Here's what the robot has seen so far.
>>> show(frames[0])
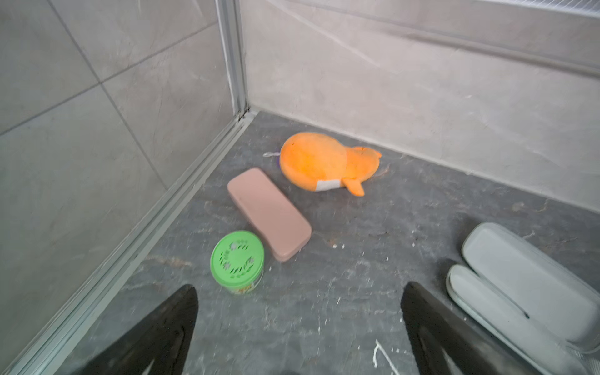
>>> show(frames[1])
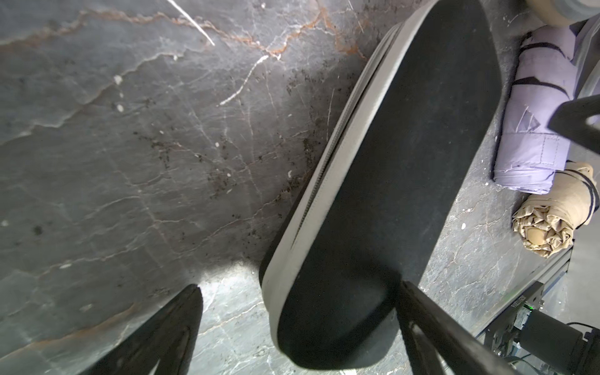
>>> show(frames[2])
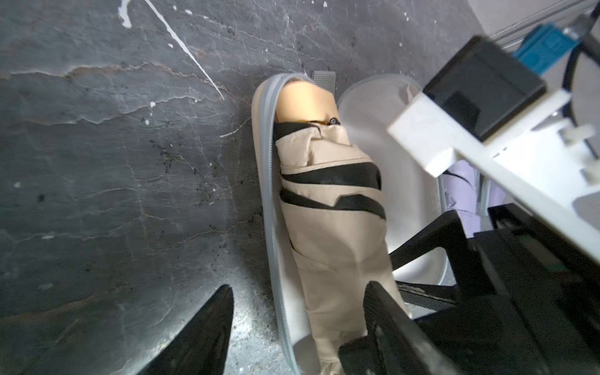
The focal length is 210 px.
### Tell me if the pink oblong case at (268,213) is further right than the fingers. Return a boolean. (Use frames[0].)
false

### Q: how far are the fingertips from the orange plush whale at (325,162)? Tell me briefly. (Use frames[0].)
About 10.9 inches straight-line.

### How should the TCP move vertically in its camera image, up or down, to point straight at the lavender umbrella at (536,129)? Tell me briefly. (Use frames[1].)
Nudge it up.

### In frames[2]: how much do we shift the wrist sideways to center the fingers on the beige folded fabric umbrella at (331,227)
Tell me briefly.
Roughly 0.6 inches right.

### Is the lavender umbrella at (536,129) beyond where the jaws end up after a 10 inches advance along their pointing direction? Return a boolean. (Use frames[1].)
false

